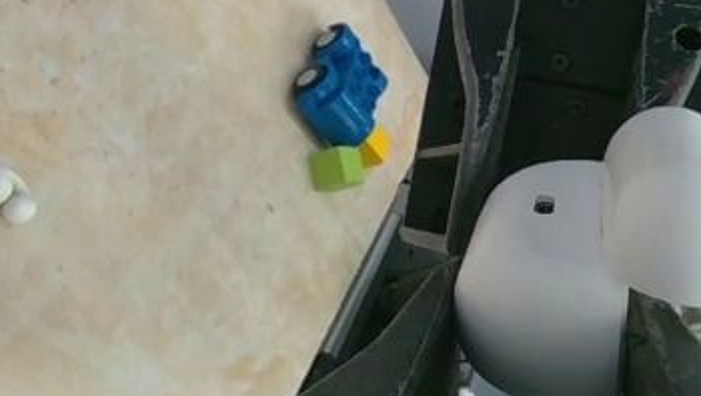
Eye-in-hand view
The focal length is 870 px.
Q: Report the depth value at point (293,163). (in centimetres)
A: I'd say 59.8cm.
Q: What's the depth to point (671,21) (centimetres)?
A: Close to 20.8cm.
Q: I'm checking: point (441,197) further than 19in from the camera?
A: No.
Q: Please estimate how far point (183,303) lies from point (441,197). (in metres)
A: About 0.285m, straight-line.
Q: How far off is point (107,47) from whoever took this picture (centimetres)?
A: Approximately 49.2cm.
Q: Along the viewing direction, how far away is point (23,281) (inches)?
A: Roughly 16.4in.
